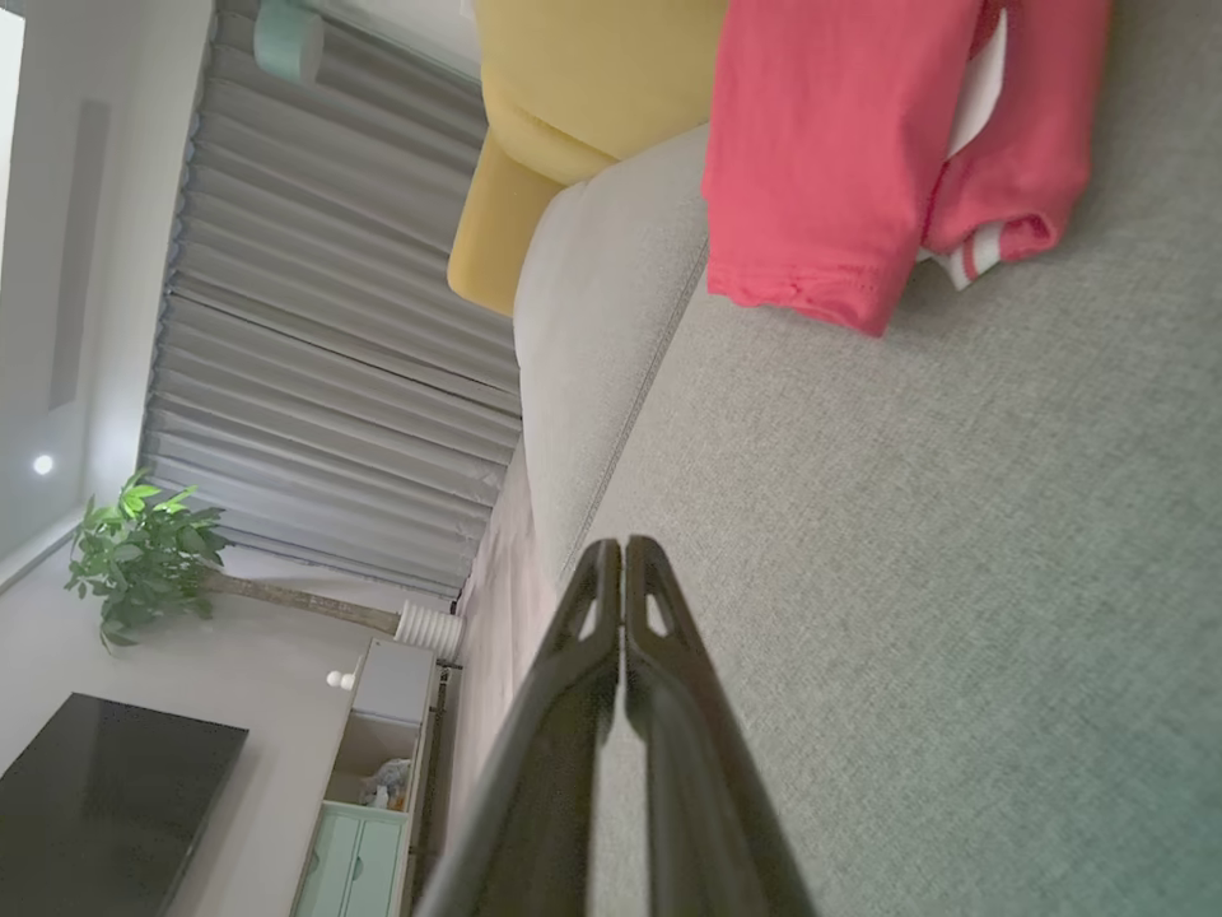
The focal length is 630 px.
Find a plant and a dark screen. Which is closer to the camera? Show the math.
Plant: pixel (139, 547), depth ≈ 291.4 cm
Dark screen: pixel (80, 789), depth ≈ 220.3 cm
Compare the depths: 220.3 < 291.4
Answer: dark screen
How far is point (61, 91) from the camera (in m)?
2.437
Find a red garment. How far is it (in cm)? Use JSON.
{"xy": [844, 142], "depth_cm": 18.8}
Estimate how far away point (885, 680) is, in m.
0.162
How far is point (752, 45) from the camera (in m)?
0.224
